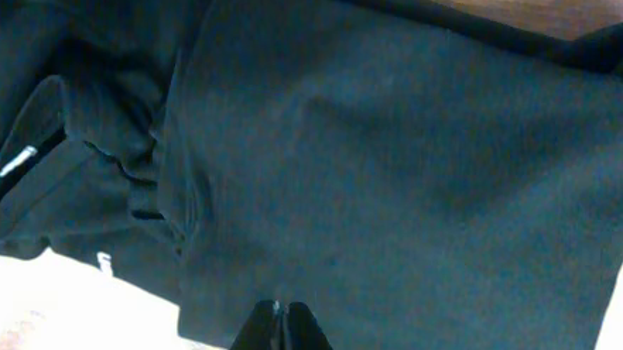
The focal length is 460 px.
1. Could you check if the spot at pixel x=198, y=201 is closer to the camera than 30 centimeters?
yep
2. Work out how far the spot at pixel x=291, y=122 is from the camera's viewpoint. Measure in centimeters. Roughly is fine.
I'd estimate 20 centimeters.
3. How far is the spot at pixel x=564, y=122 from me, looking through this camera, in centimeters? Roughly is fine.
18 centimeters.
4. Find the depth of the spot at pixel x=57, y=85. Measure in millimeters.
210 millimeters.
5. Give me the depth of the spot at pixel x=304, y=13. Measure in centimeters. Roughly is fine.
It's 20 centimeters away.
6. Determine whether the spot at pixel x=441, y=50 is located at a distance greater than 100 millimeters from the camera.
yep
